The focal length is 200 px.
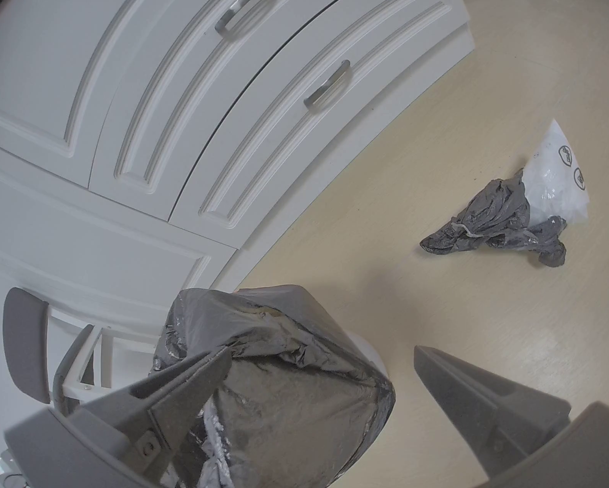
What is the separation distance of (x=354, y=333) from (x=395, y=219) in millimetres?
198

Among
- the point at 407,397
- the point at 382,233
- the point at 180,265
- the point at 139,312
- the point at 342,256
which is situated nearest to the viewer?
the point at 407,397

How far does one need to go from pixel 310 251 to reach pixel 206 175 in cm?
26.1

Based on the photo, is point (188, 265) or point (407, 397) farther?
point (188, 265)

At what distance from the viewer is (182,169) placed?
0.32 m

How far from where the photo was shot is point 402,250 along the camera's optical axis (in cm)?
28.3

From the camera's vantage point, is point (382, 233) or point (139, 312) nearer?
point (382, 233)

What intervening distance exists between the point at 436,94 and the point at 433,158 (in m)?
0.19

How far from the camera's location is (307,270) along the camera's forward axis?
42.0 centimetres

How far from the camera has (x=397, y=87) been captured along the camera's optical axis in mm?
319

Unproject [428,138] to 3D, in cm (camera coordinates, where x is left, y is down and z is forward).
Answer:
(-22.8, -20.0, 30.6)

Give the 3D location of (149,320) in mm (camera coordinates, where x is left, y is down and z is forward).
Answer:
(563, 266, 584)

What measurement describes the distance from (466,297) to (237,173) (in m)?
0.42

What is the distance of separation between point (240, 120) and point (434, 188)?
339 mm

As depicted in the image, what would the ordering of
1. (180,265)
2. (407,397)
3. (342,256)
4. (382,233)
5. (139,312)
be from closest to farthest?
(407,397), (382,233), (342,256), (180,265), (139,312)

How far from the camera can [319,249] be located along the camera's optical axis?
0.41 meters

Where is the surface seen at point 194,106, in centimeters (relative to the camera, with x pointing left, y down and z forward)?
(17.9, -21.8, 25.9)

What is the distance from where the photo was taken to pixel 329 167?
0.42 meters

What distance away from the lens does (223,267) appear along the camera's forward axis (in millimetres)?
525

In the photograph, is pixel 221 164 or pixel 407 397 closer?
pixel 407 397

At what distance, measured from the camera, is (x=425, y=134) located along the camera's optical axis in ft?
1.02

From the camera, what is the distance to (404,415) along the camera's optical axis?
19.2 cm

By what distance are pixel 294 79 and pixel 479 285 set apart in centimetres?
40.8
